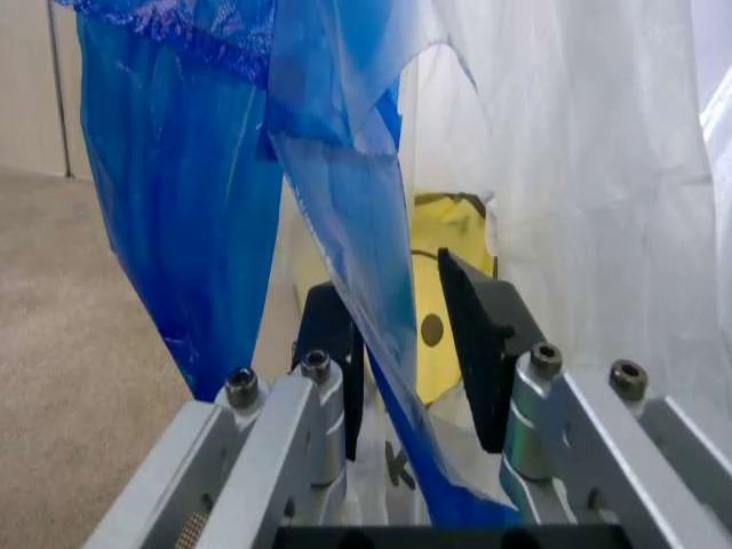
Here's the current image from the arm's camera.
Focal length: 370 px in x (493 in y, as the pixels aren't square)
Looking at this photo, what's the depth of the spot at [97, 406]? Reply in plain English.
Looks like 71.2 centimetres.
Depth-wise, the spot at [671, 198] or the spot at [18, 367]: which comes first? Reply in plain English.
The nearer one is the spot at [671, 198].
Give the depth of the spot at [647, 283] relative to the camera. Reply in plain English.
About 29.5 centimetres.
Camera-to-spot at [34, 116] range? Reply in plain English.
Roughly 179.2 centimetres.
